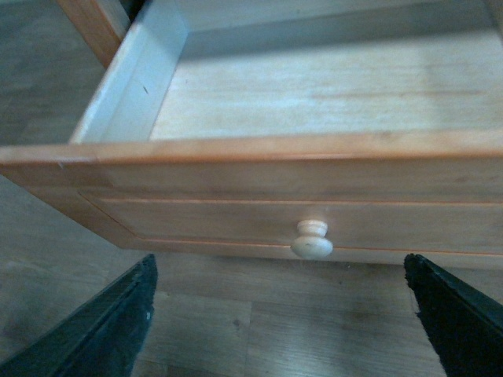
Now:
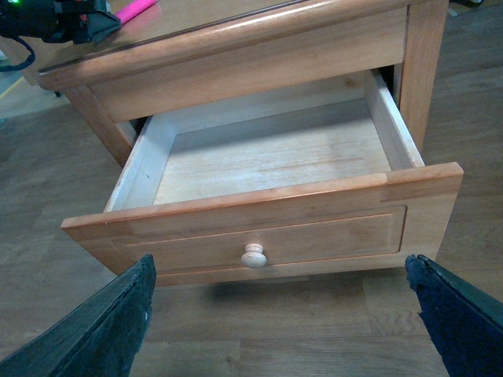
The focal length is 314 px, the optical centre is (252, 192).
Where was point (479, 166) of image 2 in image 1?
out of view
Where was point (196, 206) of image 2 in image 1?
[227, 151]
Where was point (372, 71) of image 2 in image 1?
out of view
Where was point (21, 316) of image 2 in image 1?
[6, 242]
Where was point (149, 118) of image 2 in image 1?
[149, 0]
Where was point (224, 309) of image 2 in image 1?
[234, 263]
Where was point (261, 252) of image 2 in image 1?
[325, 236]
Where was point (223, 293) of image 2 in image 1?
hidden
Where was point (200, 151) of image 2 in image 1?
[222, 61]
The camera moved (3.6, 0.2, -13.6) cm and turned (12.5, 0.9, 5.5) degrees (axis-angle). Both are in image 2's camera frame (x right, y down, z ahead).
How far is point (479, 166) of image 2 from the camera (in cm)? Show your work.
Same point in image 1: out of view, so can't triangulate
Depth ≈ 70.5 cm
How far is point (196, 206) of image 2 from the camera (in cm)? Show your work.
Same point in image 1: (227, 151)
Lens distortion: small
Corrected for the turn = (227, 151) rotated by (-12.5, -0.9, -5.5) degrees = (222, 223)
Parallax in x = 222 - 196 = 26 px
Pixels from centre = 222 - 252 = -30 px
Depth = (focal length · move right - pixels from centre · move ahead) / parallax = (314 · 3.6 - (-30) · (-13.6)) / 26 = (1130.4 - 408) / 26 = 722.4 / 26 = 27.8 cm
